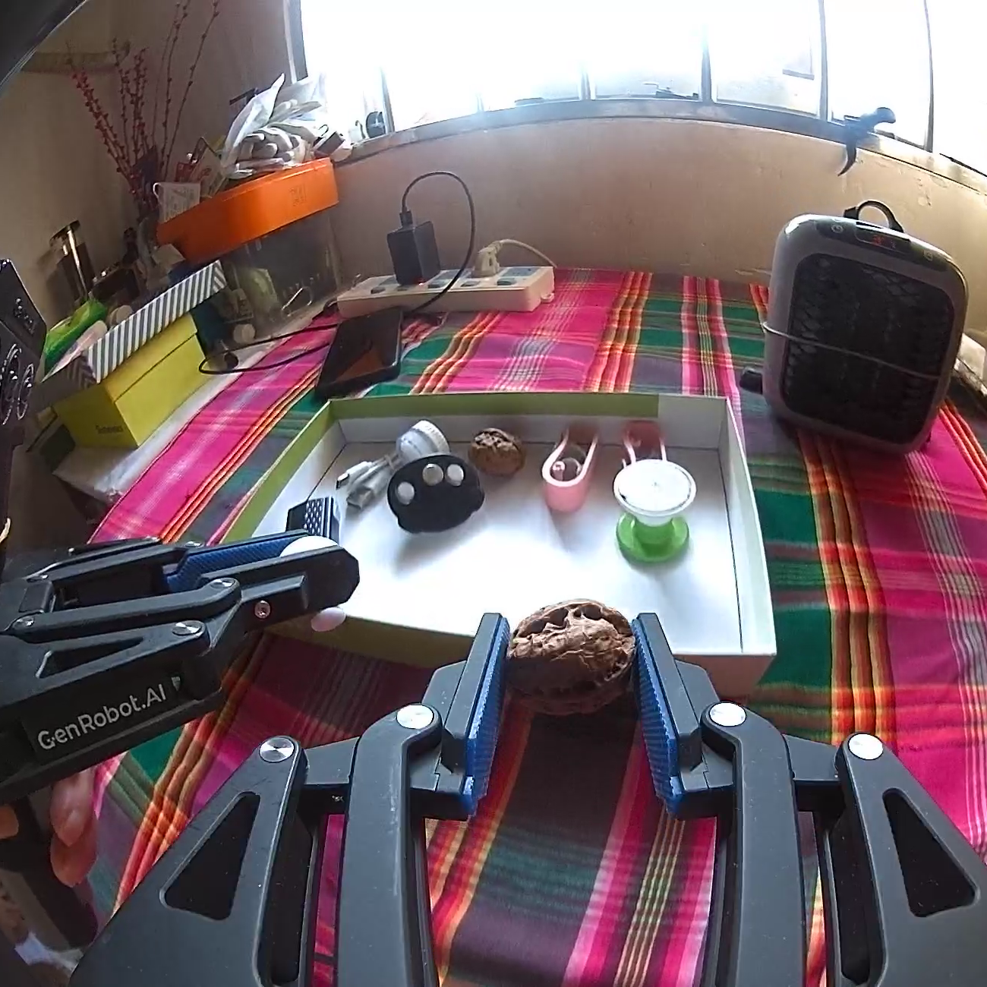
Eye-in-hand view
If objects in the photo were listed from top to bottom, which of the phone or the walnut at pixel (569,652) would come later?
Answer: the walnut
Moving a pointer leftward across the image, is the phone reached after the walnut?
Answer: yes
Suppose the phone stays put and the walnut gets nudged away from it. Seen from the camera, does the walnut slide right or left?
Answer: right
Scanning upward from the bottom edge of the image, which of the phone or the walnut do you hit last?
Answer: the phone
